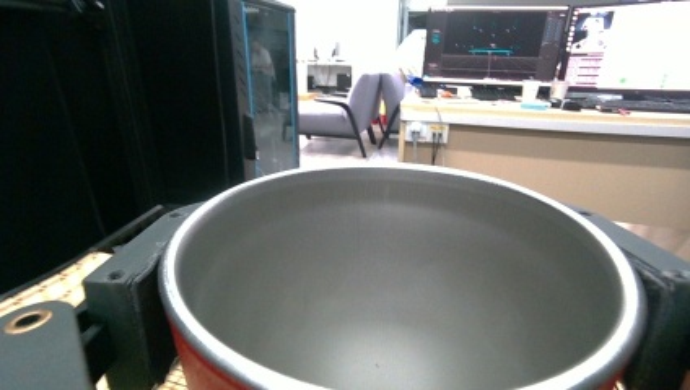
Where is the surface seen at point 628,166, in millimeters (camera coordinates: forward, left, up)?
(1308, -1066, 110)

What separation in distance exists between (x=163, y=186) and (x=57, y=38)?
0.598m

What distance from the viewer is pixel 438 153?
57.44 inches

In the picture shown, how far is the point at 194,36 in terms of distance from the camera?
3.951 ft

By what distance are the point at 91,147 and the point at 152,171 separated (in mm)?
221

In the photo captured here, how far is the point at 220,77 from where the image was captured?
125.3 centimetres

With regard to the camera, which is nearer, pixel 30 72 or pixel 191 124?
pixel 30 72

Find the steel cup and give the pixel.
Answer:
(407,285)

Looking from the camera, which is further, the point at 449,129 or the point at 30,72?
the point at 449,129

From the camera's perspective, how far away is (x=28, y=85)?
102.7 centimetres

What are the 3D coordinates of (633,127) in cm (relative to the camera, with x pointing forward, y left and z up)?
(123.3, -102.2, 24.1)

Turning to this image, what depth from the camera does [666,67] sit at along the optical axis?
4.754 ft

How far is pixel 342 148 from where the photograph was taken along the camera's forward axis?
3.500m

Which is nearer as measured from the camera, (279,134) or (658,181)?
(658,181)

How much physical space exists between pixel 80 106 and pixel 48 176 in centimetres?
25.4

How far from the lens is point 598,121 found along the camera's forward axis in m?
1.265

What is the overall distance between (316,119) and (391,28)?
6.501 feet

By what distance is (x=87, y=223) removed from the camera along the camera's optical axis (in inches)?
49.16
